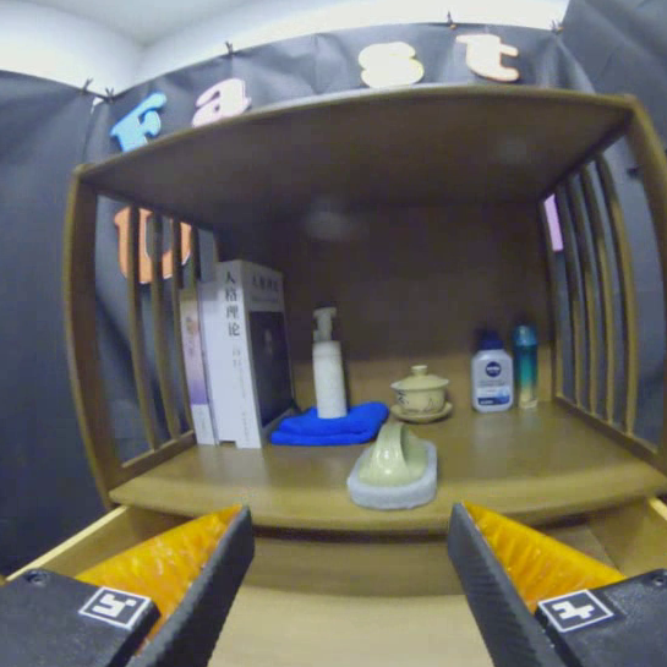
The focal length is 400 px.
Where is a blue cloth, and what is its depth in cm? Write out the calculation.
Position in the image: (304, 431)
Edges: (273, 432), (384, 420)
Size in the image = sqrt((384 - 273)^2 + (432 - 420)^2) = 112 px
Actual size ≈ 14.5 cm
Distance = focal length * actual size / size in the image = 400 * 14.5 / 112 = 51.8 cm
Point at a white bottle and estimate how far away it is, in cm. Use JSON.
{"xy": [326, 348], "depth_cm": 57.6}
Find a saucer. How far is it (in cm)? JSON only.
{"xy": [395, 409], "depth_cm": 57.8}
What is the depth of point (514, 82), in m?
0.773
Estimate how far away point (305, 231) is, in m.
0.610
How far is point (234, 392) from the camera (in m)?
0.479
